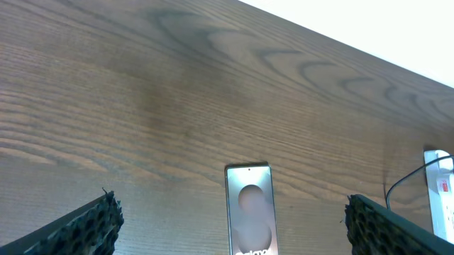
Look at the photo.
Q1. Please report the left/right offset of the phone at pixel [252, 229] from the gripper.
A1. Estimate: 1.4 inches to the right.

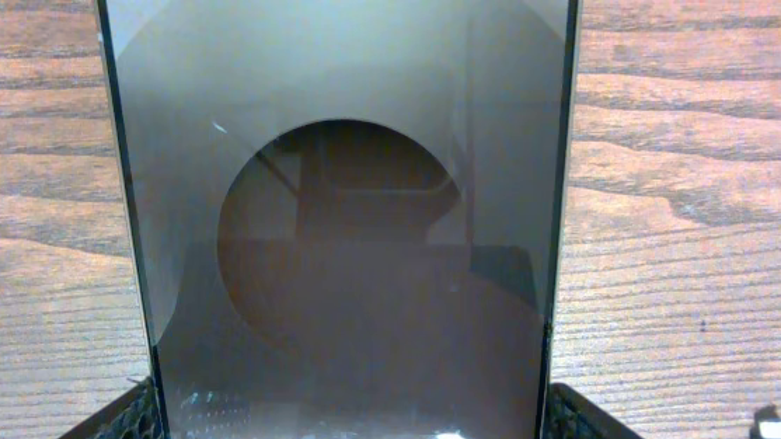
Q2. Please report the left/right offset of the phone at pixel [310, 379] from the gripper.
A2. Estimate: 0.2 inches to the left.

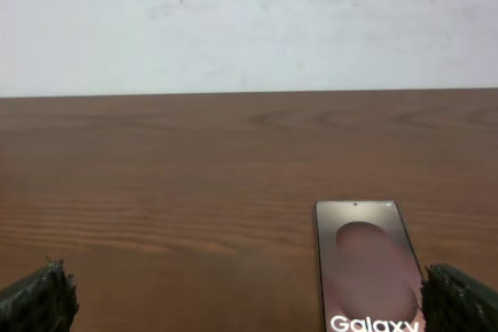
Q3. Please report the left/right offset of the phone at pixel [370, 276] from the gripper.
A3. Estimate: 4.0 inches to the right.

